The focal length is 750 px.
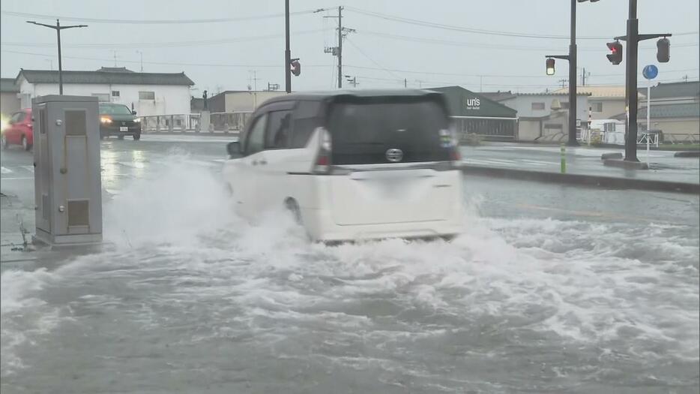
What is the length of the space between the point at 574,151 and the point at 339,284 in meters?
16.8

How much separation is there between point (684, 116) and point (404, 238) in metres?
26.8

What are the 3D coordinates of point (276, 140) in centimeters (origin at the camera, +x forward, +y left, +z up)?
(769, 75, 58)

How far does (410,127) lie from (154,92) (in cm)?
240

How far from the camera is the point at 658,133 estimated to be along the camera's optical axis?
91.1 feet

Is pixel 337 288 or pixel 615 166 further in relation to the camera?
pixel 615 166

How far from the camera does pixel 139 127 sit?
13.1m

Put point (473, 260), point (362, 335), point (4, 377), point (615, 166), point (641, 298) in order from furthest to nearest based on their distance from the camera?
point (615, 166) > point (473, 260) > point (641, 298) > point (362, 335) > point (4, 377)

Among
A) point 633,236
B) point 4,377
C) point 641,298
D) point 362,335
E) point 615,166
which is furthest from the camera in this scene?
point 615,166

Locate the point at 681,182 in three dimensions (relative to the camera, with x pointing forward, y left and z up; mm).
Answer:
(14164, -6251, 268)

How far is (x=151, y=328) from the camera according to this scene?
490 cm

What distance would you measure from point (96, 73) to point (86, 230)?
5.31 ft

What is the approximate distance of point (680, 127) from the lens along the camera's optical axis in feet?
104

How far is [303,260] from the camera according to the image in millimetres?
6723

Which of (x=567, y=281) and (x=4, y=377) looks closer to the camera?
(x=4, y=377)

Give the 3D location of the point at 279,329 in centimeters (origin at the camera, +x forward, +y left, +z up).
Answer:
(492, 46, -86)

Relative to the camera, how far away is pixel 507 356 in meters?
4.52

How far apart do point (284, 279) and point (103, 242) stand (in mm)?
2187

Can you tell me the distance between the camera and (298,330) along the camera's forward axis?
489 cm

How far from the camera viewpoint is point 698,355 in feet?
14.9

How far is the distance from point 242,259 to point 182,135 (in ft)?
32.0

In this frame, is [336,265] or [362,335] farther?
[336,265]

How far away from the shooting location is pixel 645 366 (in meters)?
4.36
